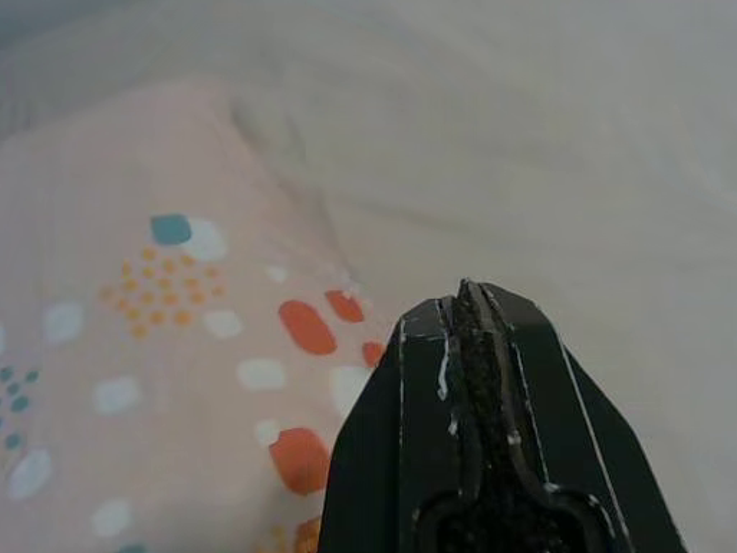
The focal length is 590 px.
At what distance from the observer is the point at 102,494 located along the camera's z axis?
23.0 cm

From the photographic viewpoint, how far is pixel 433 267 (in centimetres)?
42.3

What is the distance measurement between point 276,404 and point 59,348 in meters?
0.10

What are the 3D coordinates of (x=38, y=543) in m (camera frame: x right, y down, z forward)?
(-0.117, 0.095, 0.222)

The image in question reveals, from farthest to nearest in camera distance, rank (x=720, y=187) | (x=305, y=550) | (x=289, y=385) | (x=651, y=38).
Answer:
(x=651, y=38) → (x=720, y=187) → (x=289, y=385) → (x=305, y=550)

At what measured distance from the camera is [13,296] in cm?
29.1

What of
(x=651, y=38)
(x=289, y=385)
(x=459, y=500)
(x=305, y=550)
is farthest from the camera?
(x=651, y=38)

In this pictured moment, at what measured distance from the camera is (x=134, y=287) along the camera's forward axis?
0.29 meters

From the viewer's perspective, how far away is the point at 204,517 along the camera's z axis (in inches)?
8.88

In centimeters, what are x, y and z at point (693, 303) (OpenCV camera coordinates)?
(20.8, 1.8, 36.5)

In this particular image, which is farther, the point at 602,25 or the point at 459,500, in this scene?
the point at 602,25

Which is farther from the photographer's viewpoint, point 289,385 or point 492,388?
point 289,385

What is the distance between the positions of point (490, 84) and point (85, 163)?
327 mm

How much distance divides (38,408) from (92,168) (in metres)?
0.15

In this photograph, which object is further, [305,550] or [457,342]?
[305,550]

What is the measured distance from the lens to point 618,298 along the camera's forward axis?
380 millimetres

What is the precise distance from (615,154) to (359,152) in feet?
0.67

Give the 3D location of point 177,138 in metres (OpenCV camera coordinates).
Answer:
(-0.120, -0.088, 0.380)

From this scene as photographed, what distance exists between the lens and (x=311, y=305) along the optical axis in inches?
11.72

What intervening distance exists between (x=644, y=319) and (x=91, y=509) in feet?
1.04

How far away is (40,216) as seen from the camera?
0.33m

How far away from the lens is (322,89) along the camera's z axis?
0.54 metres

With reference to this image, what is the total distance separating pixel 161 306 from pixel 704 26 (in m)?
0.50
